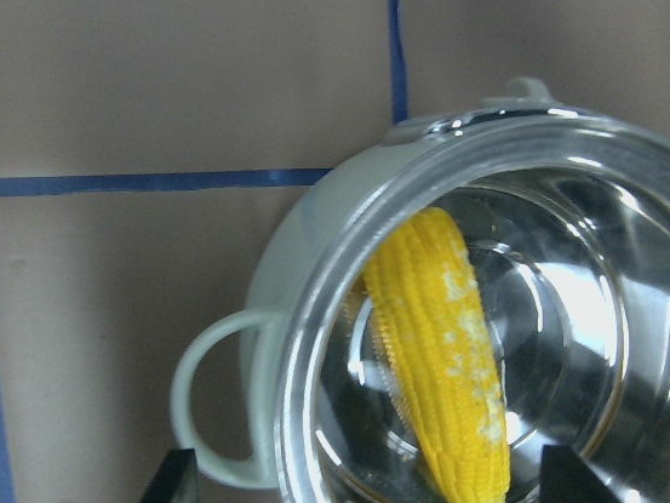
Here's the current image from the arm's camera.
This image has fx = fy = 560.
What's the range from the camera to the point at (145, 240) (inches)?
13 in
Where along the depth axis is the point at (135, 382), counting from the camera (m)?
0.33 m
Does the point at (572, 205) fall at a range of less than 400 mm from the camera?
yes
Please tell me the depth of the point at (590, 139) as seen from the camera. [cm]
24 cm
